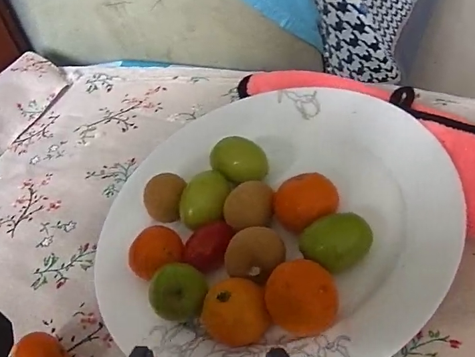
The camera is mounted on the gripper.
Going from the orange at [299, 292] to the white plate at [392, 174] in camera left/right, up/down and forward/back terms: 0.063m right, 0.059m up and 0.047m forward.
Looking at the image, the green fruit at [336, 240] is positioned relative to the white plate at [392, 174] in this vertical direction: down.
the way the green fruit at [336, 240] has to move sideways to be horizontally centred in the shot: left.
